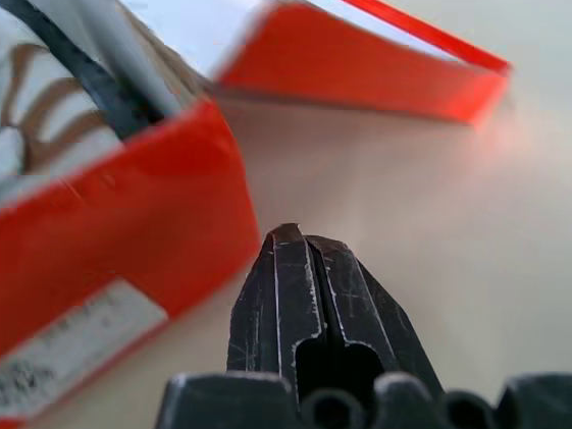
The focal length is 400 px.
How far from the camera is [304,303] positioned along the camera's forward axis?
6.5 cm

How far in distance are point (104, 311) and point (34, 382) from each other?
24 mm

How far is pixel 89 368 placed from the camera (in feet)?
0.325

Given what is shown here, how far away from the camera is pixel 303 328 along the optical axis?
61 mm

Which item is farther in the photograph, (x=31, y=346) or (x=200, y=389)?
(x=31, y=346)

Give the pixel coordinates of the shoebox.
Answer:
(84, 255)

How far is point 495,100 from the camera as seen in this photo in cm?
17.9

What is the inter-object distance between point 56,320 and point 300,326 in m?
0.056

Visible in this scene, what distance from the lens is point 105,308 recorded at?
9.1 cm

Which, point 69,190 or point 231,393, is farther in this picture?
point 69,190

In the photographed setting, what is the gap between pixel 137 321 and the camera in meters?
0.102

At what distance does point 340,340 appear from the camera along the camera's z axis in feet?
0.201

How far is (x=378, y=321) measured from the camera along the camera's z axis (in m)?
0.065

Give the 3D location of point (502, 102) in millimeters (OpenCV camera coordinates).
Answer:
(95, -49, 180)

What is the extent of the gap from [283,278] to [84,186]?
0.041 meters

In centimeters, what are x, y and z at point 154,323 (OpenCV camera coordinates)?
(-3.6, 3.0, 10.8)

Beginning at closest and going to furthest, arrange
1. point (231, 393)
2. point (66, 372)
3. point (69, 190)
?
point (231, 393)
point (69, 190)
point (66, 372)
